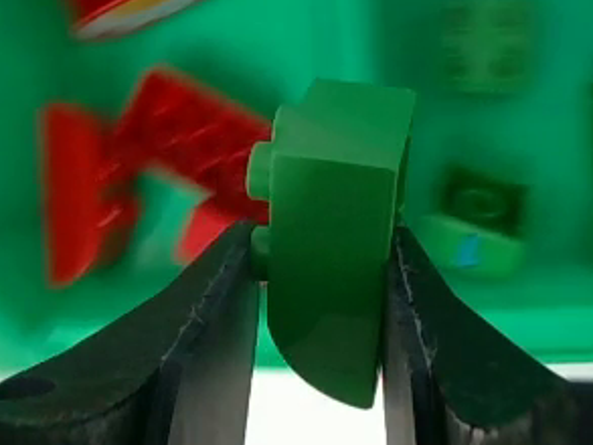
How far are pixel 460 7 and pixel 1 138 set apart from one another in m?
0.16

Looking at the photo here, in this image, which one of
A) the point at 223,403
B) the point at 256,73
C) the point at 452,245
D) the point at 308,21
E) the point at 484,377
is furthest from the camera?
the point at 256,73

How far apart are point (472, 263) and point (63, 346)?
5.39 inches

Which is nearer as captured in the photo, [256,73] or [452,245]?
[452,245]

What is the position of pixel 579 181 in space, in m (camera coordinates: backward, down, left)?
(-0.269, -0.014, -0.098)

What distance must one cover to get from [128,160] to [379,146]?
0.17 meters

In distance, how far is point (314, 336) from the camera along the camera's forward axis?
5.35 inches

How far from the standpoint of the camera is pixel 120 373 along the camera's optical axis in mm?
84

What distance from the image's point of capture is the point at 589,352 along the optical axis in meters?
0.24

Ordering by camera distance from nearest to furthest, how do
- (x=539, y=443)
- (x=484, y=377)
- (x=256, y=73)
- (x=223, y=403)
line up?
1. (x=539, y=443)
2. (x=484, y=377)
3. (x=223, y=403)
4. (x=256, y=73)

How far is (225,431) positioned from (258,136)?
170 millimetres

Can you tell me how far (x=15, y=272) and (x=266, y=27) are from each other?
11.9 cm

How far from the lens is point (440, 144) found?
10.95 inches

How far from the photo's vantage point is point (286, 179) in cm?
12.0

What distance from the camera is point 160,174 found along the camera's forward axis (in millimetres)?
294

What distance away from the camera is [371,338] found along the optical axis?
134 mm

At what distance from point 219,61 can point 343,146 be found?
0.593 feet

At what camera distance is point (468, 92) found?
0.27 meters

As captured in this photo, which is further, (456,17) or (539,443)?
(456,17)

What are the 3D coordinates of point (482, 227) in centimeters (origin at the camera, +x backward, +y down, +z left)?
(-25.6, 0.1, -6.0)

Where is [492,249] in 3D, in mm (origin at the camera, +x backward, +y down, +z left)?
(-254, 9, -63)

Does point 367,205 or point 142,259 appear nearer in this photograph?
point 367,205

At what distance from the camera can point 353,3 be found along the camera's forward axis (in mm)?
203
